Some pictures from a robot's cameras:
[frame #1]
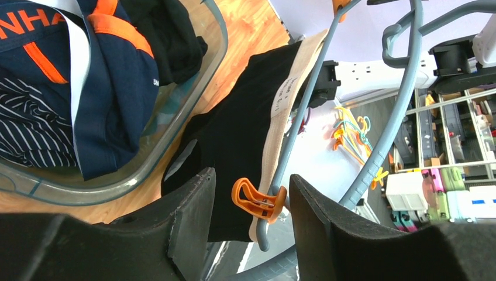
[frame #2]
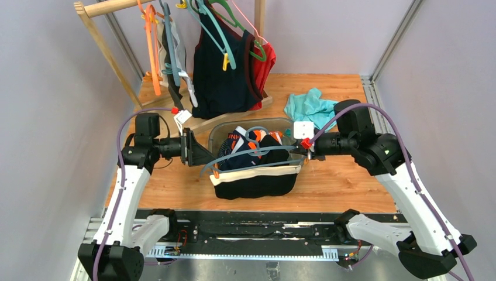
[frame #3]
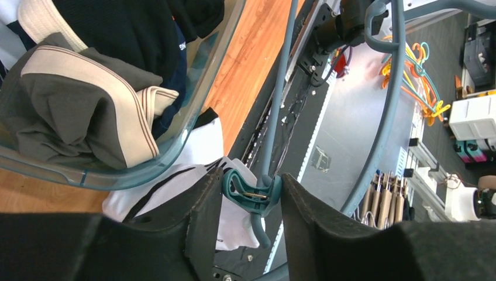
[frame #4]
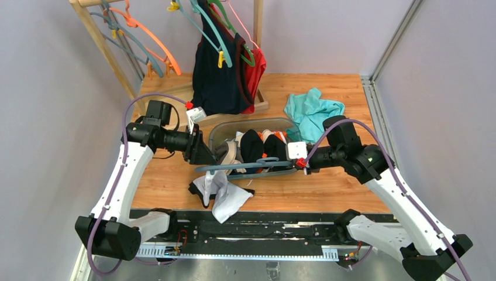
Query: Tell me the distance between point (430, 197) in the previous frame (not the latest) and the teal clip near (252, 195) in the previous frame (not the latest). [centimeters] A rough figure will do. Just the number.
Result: 88
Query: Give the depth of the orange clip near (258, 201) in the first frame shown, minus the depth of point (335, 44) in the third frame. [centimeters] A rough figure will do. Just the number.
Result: -38
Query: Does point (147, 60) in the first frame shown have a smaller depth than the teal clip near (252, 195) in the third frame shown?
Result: no
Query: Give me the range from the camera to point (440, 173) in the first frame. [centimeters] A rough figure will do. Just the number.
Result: 403
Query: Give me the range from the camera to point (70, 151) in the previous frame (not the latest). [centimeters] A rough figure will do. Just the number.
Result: 22
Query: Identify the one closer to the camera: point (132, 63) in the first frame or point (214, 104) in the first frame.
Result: point (132, 63) in the first frame
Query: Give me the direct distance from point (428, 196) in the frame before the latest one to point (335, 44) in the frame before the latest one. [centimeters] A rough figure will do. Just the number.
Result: 60
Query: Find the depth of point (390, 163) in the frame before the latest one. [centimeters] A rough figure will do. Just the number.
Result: 71
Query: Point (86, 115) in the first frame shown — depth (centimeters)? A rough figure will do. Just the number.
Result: 24
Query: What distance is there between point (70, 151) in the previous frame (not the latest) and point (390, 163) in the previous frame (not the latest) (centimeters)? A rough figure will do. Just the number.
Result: 74
